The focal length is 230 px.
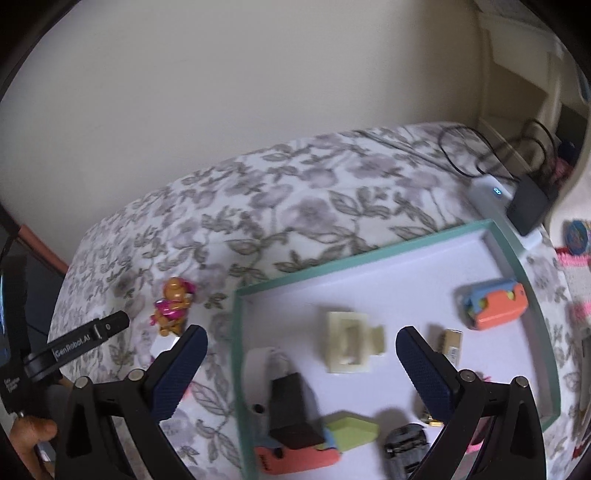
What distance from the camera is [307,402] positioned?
142mm

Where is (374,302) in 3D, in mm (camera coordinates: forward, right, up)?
(207, 71, -40)

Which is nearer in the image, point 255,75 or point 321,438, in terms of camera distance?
point 321,438

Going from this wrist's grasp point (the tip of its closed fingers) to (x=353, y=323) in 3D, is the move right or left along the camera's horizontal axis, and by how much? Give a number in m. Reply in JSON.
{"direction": "right", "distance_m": 0.043}

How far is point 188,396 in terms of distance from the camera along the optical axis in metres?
0.205

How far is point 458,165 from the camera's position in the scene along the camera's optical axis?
268 millimetres

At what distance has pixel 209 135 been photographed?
0.410 meters

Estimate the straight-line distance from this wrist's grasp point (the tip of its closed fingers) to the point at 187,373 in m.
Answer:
0.070

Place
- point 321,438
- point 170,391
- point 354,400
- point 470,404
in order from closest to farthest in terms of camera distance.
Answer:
point 470,404
point 170,391
point 321,438
point 354,400

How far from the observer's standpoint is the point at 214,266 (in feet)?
0.950

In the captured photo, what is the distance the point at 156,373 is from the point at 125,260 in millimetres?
451

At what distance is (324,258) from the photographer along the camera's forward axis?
0.823 ft

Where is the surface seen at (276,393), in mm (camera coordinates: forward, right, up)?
(149, -18, -100)

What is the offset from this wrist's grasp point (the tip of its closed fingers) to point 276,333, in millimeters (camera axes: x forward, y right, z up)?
(89, -24, -37)

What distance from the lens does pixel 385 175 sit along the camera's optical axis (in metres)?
0.290

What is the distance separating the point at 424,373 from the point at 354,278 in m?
0.154

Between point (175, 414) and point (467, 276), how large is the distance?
362 mm

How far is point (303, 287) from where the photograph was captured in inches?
9.10

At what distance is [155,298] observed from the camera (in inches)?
11.64

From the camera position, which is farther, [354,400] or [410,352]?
[354,400]

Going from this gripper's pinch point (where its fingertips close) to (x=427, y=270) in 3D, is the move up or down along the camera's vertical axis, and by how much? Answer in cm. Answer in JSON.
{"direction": "up", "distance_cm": 2.7}

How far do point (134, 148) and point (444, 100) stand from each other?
0.739 meters

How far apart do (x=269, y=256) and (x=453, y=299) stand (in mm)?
211

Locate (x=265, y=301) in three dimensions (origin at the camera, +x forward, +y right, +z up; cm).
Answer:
(24.1, -3.8, -4.4)

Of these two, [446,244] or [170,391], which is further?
[446,244]

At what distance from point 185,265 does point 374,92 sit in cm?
45.8

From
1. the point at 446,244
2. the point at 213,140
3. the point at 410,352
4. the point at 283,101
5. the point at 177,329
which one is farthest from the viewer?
the point at 213,140
